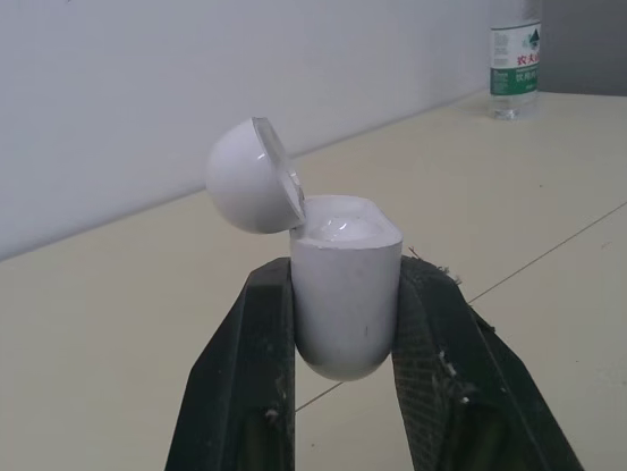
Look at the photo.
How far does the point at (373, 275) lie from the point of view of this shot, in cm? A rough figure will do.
8 cm
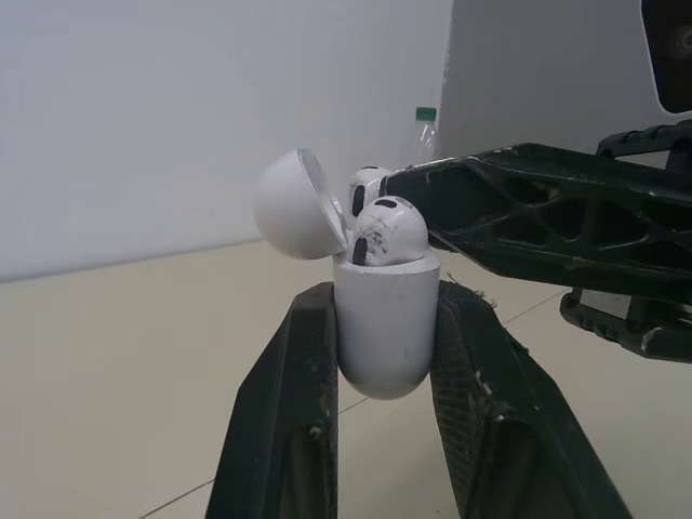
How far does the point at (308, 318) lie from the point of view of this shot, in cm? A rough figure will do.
8 cm
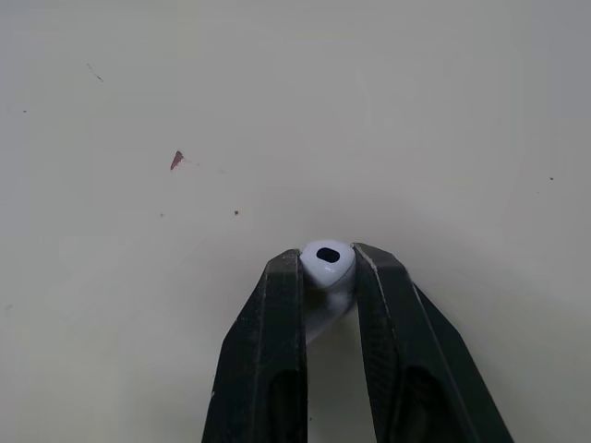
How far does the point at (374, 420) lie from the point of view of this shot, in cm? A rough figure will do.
7 cm
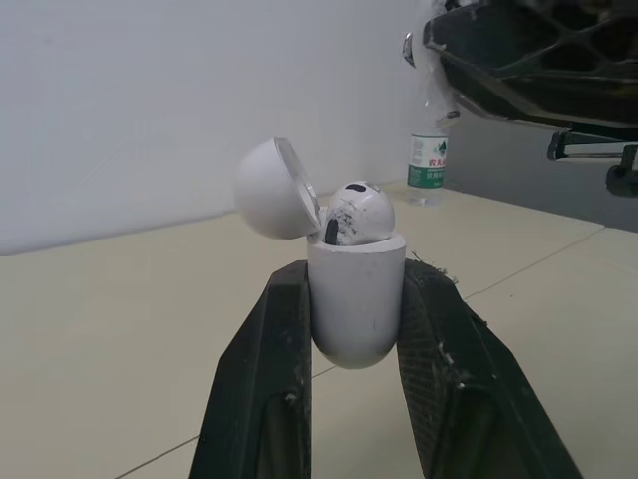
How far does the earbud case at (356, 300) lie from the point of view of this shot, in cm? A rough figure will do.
8 cm
